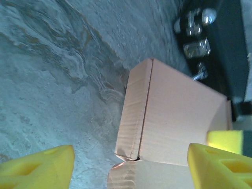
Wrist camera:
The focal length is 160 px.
[request] Does the ray from the fingers go within 2 cm of the paper box at (177,114)?
a) Yes
b) No
[reply] b) No
[request] Report the distance the paper box at (177,114) lies ahead of the fingertips along the gripper's heading.
a) 7.1 cm
b) 12.8 cm
[reply] a) 7.1 cm
